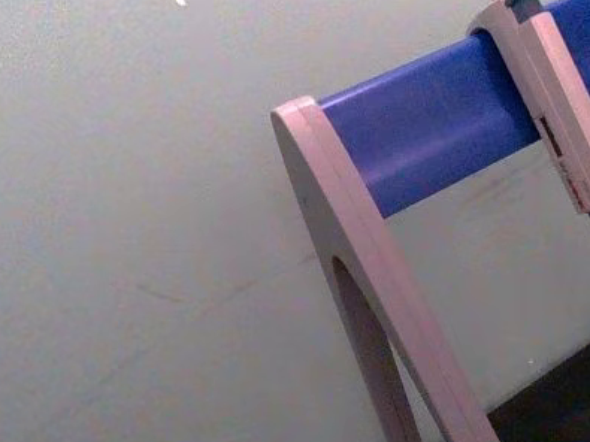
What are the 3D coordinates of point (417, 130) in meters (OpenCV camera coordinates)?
(0.061, -0.045, 0.290)

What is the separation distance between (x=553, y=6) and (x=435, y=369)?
0.197 metres

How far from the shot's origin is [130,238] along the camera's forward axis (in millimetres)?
391

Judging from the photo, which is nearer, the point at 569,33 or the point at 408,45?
the point at 569,33

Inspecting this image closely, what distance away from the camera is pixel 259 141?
15.96 inches

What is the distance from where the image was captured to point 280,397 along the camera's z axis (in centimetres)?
42.7

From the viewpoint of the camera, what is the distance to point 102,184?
383 mm

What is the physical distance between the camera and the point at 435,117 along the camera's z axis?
291 millimetres

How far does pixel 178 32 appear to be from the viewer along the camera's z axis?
384 millimetres

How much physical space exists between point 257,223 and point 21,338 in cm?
16.4

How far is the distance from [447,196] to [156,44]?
228 mm

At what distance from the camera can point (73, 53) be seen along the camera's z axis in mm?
372

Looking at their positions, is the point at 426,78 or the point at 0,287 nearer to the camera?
the point at 426,78

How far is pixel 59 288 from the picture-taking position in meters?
0.385

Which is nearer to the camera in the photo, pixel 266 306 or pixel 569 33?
pixel 569 33

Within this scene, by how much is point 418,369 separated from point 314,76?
8.78 inches

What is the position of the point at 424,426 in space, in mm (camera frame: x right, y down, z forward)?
(102, 161, 447)

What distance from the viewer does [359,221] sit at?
274 millimetres

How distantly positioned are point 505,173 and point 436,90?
0.183 metres

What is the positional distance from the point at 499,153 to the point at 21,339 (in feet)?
1.012

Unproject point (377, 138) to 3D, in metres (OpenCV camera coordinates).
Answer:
(0.041, -0.041, 0.288)
